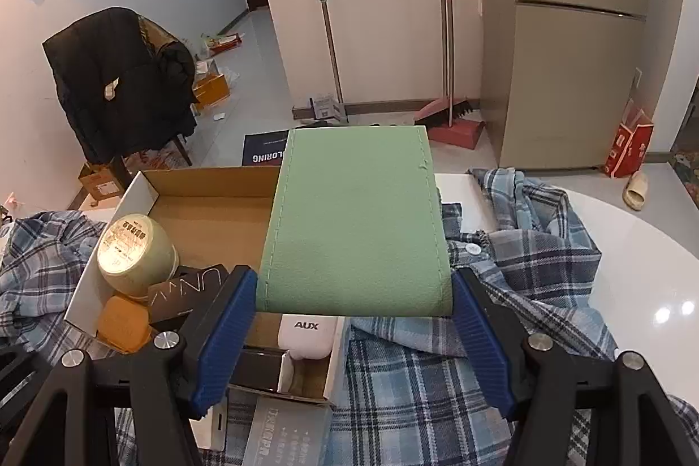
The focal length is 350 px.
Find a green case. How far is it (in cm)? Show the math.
Position in the image: (356, 241)
Endpoints: (270, 221), (441, 221)
Apparent span = 441 - 270 = 171 px
Real span: about 6.9 cm
Depth = focal length * real span / apparent span = 350 * 6.9 / 171 = 14.1 cm
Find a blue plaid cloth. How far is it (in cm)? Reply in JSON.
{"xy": [415, 453], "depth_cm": 16.2}
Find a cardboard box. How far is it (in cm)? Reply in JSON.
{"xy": [214, 213], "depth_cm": 32.4}
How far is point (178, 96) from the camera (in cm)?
131.2
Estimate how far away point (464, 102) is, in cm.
152.9
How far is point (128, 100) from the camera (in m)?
1.164
